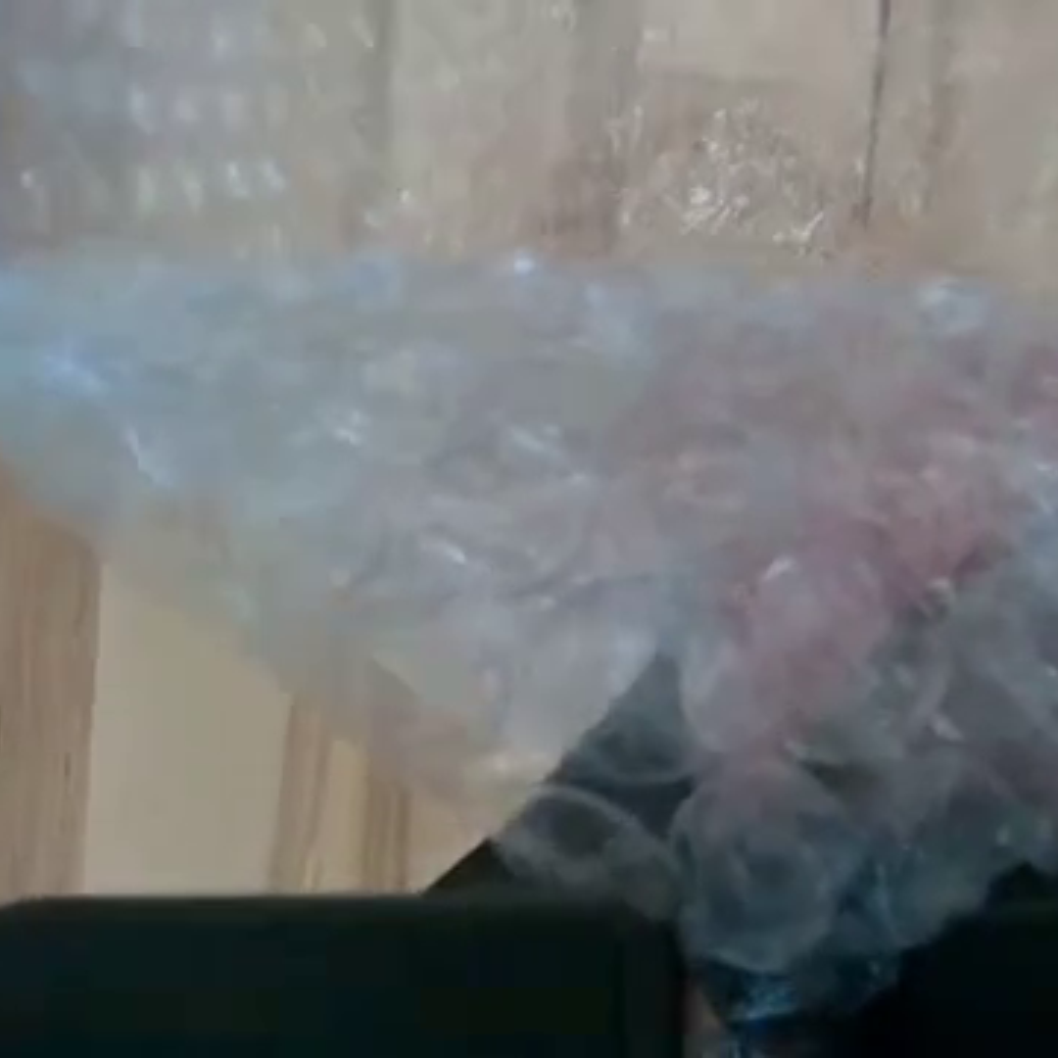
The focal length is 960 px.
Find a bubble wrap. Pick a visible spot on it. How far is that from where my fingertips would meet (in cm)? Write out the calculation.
Where the fingertips would meet: at (752, 696), depth ≈ 10.9 cm
Bubble wrap: at (533, 468), depth ≈ 17.8 cm
Forward = object depth - fingertip depth = 17.8 - 10.9 = 6.9 cm
Right of the fingertips ≈ -3.4 cm
Down from the fingertips ≈ -3.1 cm
Total distance = sqrt(forward^2 + right^2 + down^2) = sqrt(6.9^2 + (-3.4)^2 + (-3.1)^2) = 8.3 cm
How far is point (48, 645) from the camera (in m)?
0.176
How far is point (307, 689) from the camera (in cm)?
18.2
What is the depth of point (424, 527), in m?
0.179
